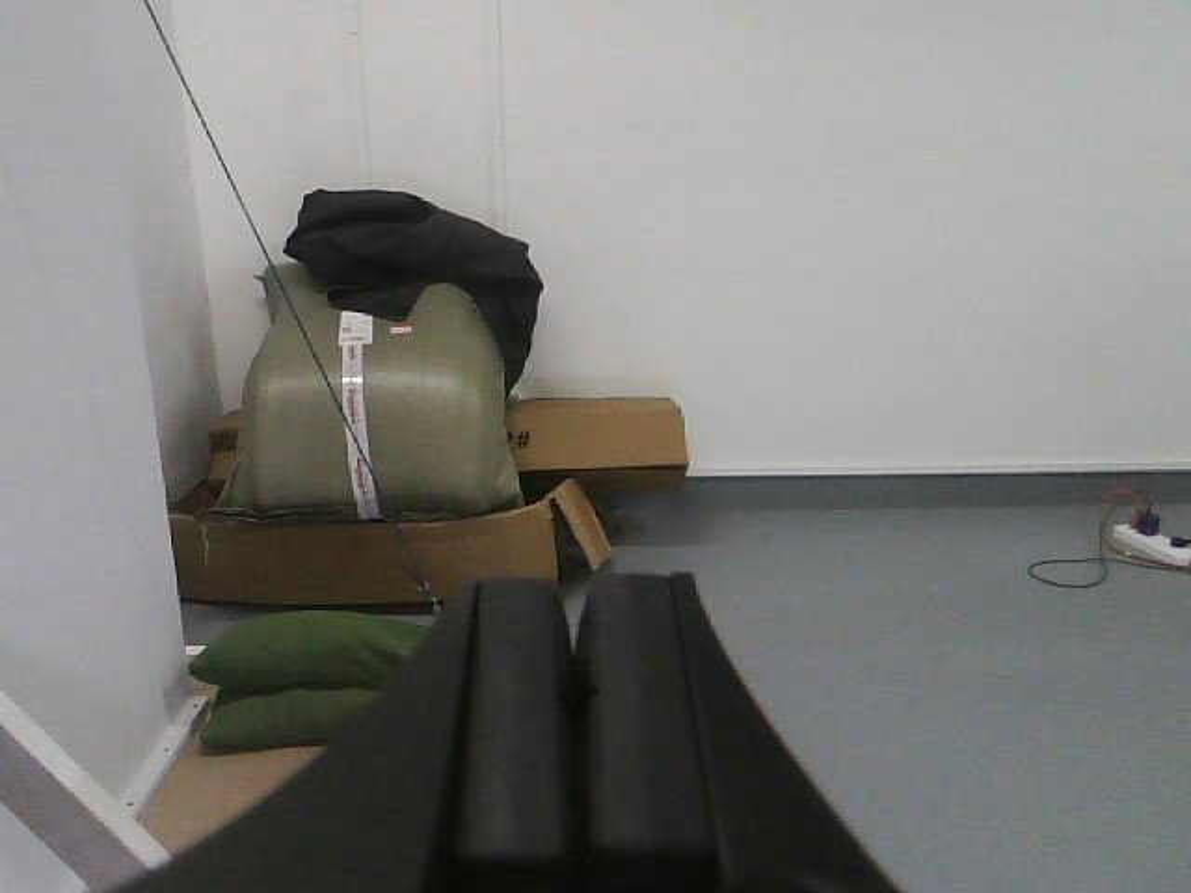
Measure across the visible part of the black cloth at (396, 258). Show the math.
Actual size ≈ 61.6 cm
Edges: (300, 211), (534, 326)
Apparent size = √((534 − 300)² + (326 − 211)²) = 261 px
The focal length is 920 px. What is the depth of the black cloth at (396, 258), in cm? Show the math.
Depth = focal length × actual size / apparent size = 920 × 61.6 / 261 = 217.1 cm
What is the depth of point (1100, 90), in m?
2.315
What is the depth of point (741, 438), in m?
2.585
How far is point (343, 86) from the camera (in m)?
2.327
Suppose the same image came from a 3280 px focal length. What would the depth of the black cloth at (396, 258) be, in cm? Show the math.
Depth = focal length × actual size / apparent size = 3280 × 61.6 / 261 = 774.1 cm
